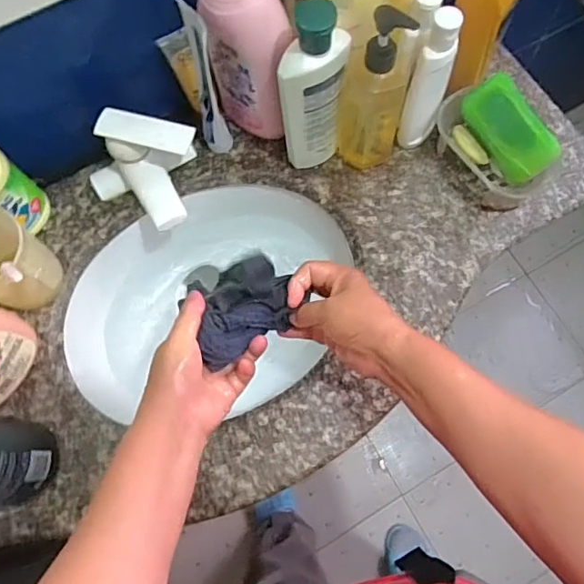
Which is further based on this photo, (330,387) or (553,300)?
(553,300)

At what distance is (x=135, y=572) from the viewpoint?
0.33m

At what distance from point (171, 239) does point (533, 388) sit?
1.04 m

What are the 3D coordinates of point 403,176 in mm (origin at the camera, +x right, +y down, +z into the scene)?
(138, -142, 639)

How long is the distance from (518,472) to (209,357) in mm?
262

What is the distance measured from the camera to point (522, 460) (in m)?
0.34

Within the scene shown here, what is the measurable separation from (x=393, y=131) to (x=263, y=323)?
0.28 m

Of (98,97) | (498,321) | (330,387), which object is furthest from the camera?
(498,321)

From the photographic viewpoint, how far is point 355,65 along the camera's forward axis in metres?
0.52

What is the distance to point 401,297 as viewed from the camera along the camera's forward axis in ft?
1.95

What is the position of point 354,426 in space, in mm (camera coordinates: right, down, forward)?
(66, 142, 559)

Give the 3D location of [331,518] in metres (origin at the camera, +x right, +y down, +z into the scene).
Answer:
(0.093, 0.528, 1.242)

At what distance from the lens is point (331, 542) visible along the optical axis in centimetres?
122.5

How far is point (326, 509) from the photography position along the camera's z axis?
4.097 feet

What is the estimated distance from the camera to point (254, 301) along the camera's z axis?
491 millimetres

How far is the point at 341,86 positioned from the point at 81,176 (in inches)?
13.60

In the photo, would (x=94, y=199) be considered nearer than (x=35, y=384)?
No

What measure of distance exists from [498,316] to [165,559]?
1203 millimetres

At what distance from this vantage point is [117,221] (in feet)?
2.13

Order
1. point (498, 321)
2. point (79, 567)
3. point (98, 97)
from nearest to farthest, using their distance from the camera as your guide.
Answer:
point (79, 567)
point (98, 97)
point (498, 321)

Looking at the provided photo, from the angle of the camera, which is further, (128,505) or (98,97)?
(98,97)

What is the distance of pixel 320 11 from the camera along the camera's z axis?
1.477 ft

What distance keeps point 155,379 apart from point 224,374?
0.246 ft
